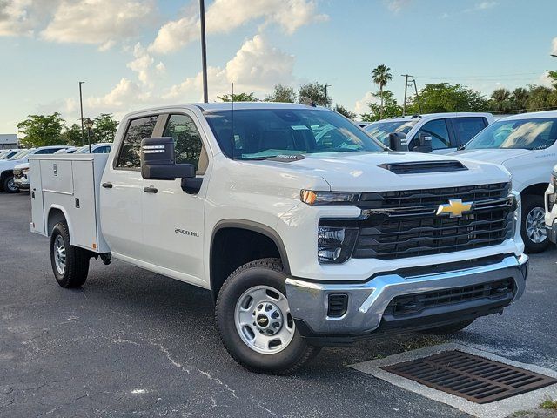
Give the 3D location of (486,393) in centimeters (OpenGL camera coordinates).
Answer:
(134, -119, -425)

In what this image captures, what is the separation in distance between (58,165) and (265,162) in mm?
3514

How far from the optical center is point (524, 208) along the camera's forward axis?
29.0 ft

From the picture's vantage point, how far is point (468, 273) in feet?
14.3

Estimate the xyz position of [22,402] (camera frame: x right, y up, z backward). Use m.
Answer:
(-1.67, -1.27, -4.30)

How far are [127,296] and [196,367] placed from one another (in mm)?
2663

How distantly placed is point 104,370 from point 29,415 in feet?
2.77

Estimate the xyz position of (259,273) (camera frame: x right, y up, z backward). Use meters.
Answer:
(-0.13, -0.44, -4.49)

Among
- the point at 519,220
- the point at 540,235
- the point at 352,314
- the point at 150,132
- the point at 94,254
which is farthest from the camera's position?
the point at 540,235

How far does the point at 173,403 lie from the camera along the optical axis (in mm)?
4219

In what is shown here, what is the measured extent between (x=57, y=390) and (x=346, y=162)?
2.52 m

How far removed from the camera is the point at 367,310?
13.2 ft

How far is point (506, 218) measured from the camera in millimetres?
4754

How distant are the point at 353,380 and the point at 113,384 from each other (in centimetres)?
167

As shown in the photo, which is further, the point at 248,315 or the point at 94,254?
the point at 94,254

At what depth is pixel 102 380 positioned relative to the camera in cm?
468

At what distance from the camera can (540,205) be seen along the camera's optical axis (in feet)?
29.4

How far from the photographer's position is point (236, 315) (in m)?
4.69

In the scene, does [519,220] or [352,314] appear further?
[519,220]

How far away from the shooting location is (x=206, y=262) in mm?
5117

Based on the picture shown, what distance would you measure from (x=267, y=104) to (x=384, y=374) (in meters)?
2.67

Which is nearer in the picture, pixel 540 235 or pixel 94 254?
pixel 94 254

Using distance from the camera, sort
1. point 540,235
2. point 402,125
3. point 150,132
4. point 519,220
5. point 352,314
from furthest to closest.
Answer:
point 402,125
point 540,235
point 150,132
point 519,220
point 352,314
